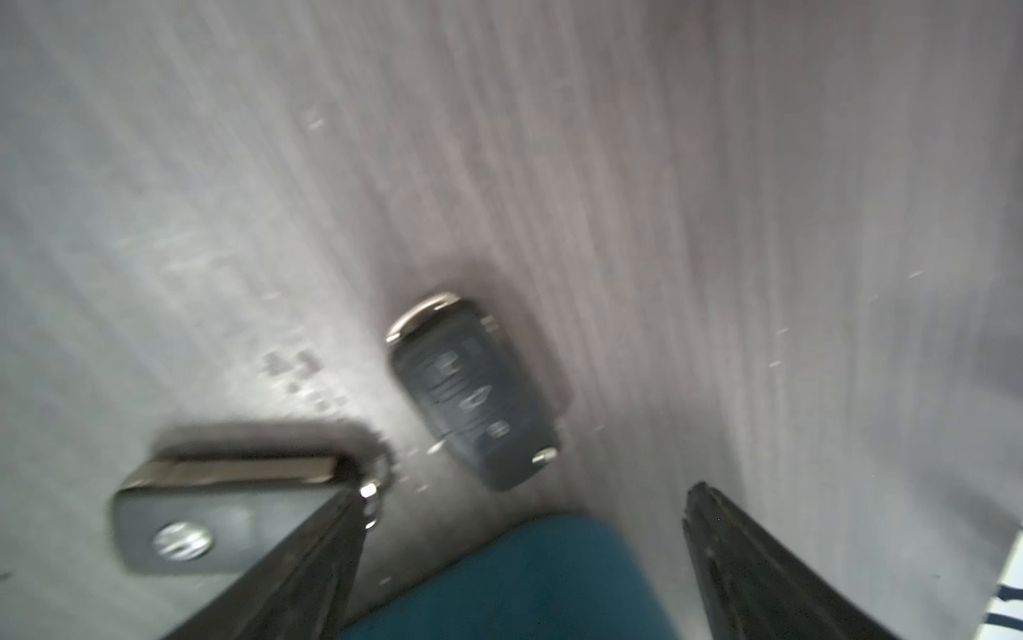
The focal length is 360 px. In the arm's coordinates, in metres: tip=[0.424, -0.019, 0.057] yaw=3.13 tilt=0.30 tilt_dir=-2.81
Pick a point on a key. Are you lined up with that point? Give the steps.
Key: pixel (476, 388)
Going straight down, the gripper lands at: (498, 446)
Error right in the picture ≈ -0.006 m
Error up in the picture ≈ 0.021 m
Picture right, in the arm's axes = (cos(yaw), sin(yaw)) = (cos(3.13), sin(3.13)) = (-1.000, 0.012)
Picture up, in the arm's axes = (-sin(yaw), cos(yaw)) = (-0.012, -1.000)
Move = error right × picture right + error up × picture up = -0.006 × (-1.000, 0.012) + 0.021 × (-0.012, -1.000) = (0.006, -0.021) m
Target = tip + move = (0.424, -0.019) + (0.006, -0.021) = (0.430, -0.040) m
Length of the move = √(0.006² + (-0.021)²) = 0.022 m
Lined up (within 0.02 m)? 0.022 ≥ 0.02, so no
